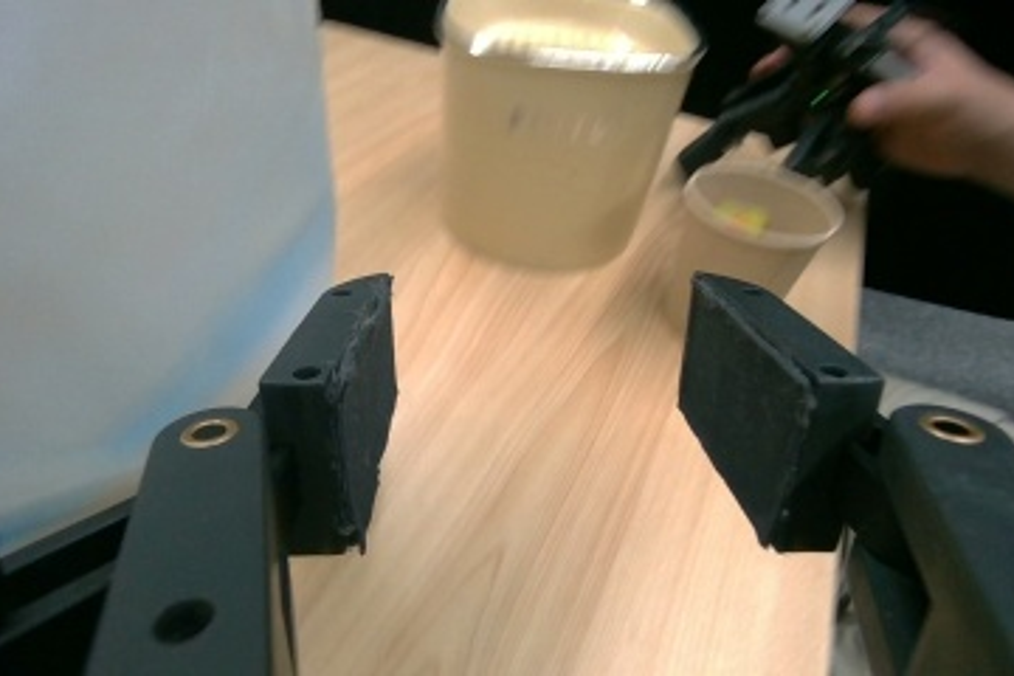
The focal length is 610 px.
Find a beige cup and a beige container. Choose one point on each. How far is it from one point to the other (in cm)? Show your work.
Beige cup: at (764, 215), depth ≈ 33.6 cm
Beige container: at (567, 69), depth ≈ 29.1 cm
Gap across the image ≈ 12.9 cm
Depth gap = 33.6 - 29.1 = 4.5 cm
Total distance = √(gap across the image² + depth gap²) = √(12.9² + 4.5²) = 13.7 cm
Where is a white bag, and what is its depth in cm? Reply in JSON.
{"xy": [119, 184], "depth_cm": 10.3}
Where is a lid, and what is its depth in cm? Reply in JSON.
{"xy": [612, 35], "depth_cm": 39.0}
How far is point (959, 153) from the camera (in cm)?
38.6
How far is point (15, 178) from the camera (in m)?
0.088
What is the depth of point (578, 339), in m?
0.339
